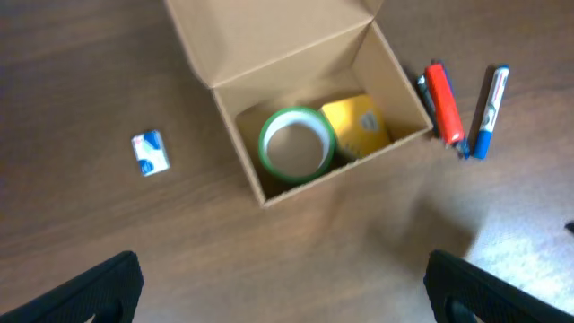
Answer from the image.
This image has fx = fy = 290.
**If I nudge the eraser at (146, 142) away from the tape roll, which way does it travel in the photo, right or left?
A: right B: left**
B: left

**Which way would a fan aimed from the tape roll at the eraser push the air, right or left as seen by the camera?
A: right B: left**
B: left

